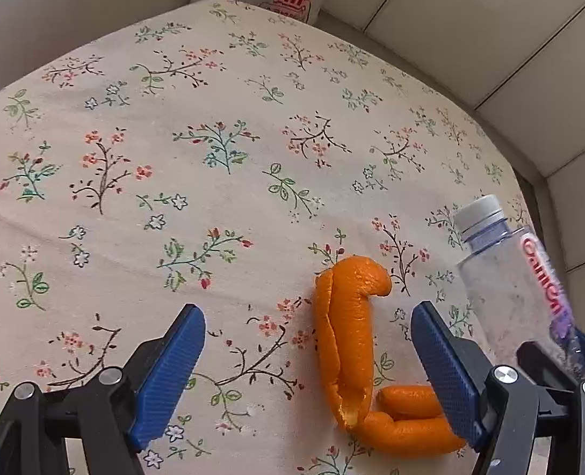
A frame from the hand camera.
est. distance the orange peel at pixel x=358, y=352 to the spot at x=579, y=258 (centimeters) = 94.2
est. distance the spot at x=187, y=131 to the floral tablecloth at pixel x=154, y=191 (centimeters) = 5.2
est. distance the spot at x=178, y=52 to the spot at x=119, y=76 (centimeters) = 5.7
